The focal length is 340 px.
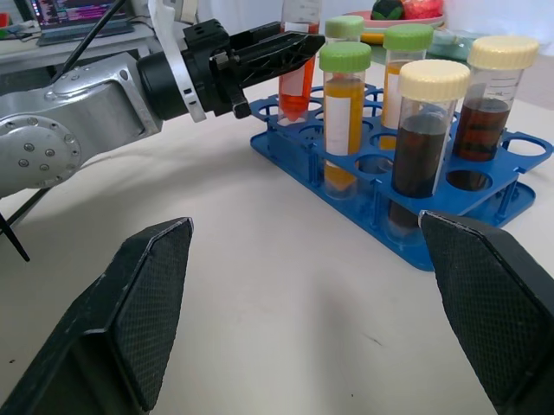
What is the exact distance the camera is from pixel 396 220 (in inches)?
9.06

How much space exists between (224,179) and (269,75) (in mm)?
108

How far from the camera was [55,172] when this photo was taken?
23.8 cm

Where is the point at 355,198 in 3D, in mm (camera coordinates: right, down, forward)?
(65, -7, 271)

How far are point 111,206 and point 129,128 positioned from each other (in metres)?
0.09

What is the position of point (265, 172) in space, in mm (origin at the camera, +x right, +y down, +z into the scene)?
(-7, -33, 329)

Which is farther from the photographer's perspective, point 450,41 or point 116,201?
point 450,41

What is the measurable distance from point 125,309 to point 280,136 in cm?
27.1

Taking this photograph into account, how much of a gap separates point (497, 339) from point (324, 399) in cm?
10.9

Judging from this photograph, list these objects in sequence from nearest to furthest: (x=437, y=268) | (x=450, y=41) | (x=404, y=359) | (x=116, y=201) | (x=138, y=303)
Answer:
(x=138, y=303) < (x=437, y=268) < (x=404, y=359) < (x=116, y=201) < (x=450, y=41)

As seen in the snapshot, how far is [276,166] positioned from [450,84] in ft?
0.61

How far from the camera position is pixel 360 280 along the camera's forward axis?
0.21 metres

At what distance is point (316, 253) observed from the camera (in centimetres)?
23.4

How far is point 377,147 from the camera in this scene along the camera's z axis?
0.934ft

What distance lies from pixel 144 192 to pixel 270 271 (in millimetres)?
161

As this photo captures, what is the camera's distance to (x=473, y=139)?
0.755 feet

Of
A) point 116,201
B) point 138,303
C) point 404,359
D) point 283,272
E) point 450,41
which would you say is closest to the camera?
point 138,303

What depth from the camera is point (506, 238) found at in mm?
73

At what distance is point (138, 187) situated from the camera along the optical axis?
0.33 metres

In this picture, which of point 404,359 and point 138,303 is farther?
point 404,359

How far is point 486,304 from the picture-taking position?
0.07 meters

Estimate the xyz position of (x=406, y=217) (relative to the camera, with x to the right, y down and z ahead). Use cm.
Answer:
(8.8, 0.7, 22.6)

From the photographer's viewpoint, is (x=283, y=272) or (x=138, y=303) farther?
(x=283, y=272)
